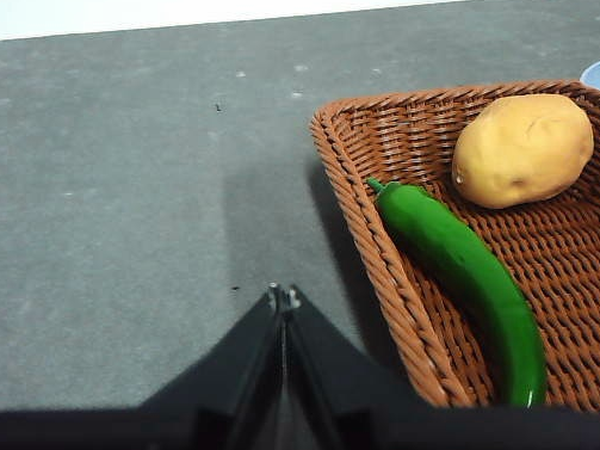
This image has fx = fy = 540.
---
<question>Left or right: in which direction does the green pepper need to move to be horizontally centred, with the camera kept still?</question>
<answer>Left.</answer>
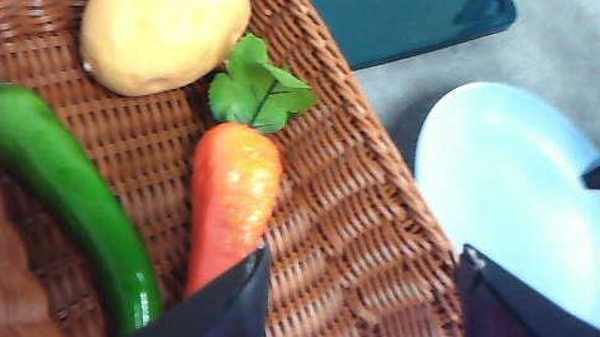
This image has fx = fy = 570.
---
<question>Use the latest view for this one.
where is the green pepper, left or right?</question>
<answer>Left.</answer>
